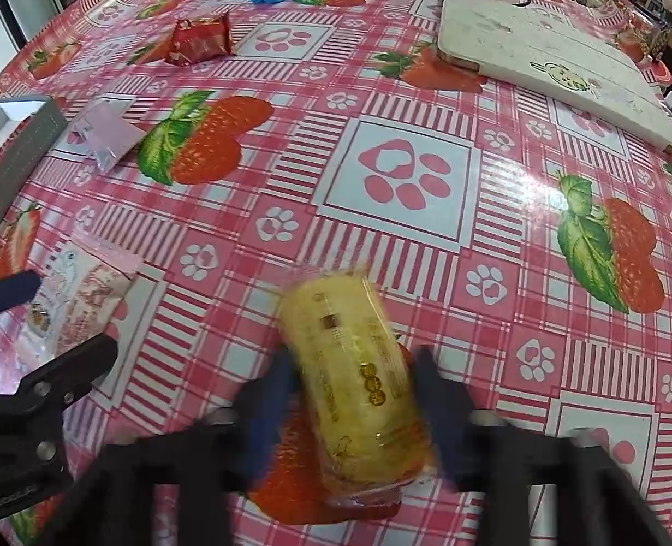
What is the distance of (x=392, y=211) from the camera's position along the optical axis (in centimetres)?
15.1

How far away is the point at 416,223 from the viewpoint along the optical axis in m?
0.15

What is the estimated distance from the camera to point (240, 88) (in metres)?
0.20

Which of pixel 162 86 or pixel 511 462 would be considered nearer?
pixel 511 462

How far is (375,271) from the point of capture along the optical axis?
140 mm

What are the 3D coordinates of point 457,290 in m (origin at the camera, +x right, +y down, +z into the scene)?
(0.051, 0.008, 0.135)

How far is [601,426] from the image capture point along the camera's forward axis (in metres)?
0.10

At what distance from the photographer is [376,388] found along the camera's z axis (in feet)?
0.34

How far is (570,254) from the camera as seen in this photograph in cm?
13.9

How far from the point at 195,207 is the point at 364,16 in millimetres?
235

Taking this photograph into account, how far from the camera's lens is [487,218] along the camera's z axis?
0.487 feet

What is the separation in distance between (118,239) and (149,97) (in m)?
0.13

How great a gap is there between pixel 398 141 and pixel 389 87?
0.05 metres

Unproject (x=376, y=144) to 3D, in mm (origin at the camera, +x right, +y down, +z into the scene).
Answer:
(21, -67, 168)

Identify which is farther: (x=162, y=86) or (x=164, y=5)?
(x=164, y=5)

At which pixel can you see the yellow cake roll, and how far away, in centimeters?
(355,380), 10.6 centimeters

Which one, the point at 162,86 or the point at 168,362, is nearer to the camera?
the point at 168,362

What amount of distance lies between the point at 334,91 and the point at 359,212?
9.5 centimetres
